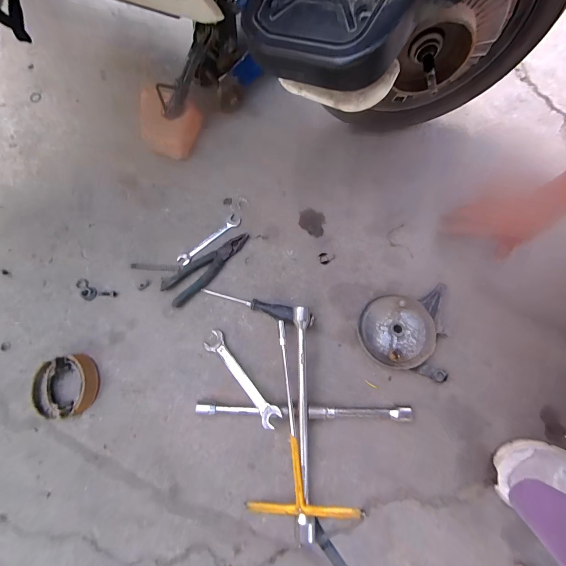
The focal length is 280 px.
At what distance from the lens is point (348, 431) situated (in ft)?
1.52

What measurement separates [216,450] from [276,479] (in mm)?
108

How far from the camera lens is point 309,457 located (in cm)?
44.4

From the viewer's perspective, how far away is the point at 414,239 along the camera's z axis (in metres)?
0.55

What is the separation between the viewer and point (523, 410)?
465 mm

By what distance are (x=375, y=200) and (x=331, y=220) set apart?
10.0 cm

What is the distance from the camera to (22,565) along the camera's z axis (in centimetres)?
45.6

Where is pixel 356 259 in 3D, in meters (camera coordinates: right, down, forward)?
(0.141, -0.045, 0.543)

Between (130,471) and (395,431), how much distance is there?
0.43 metres

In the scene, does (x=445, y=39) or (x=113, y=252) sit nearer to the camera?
(x=445, y=39)

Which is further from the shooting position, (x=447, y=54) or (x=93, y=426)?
(x=93, y=426)

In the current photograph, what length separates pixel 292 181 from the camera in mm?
590

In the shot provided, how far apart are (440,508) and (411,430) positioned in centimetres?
11.6

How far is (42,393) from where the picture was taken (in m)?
0.47

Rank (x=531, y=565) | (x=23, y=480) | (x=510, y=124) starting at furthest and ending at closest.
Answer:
(x=510, y=124)
(x=23, y=480)
(x=531, y=565)

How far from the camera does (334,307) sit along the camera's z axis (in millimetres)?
522

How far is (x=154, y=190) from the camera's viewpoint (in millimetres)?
590

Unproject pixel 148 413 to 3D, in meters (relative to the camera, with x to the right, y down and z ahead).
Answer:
(-0.232, 0.225, 0.485)

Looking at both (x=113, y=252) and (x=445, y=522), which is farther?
(x=113, y=252)

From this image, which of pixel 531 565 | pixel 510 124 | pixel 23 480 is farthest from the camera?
pixel 510 124

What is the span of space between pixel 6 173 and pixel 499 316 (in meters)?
1.03

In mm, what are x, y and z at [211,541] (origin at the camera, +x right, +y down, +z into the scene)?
(-113, 408, 445)

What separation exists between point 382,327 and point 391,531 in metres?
0.31
